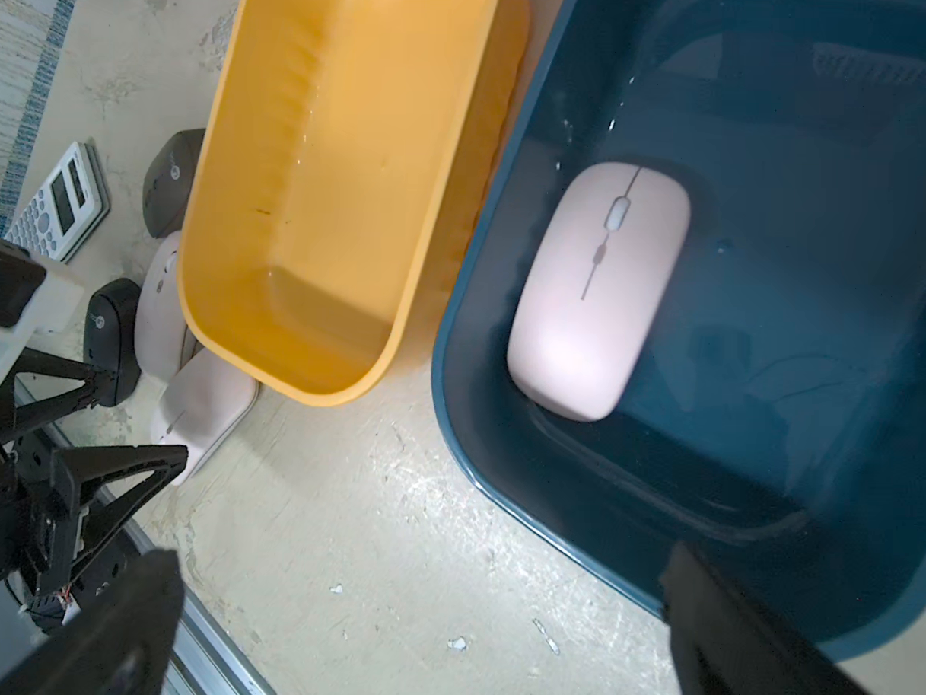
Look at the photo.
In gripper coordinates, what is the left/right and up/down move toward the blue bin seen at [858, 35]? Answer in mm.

174 to the right, 85 up

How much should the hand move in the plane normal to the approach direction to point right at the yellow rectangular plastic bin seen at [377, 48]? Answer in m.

0.031 to the left, 0.076 up

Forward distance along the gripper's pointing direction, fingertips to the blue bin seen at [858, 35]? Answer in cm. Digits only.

16.8

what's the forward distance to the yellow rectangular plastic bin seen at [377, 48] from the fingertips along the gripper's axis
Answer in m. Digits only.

0.293

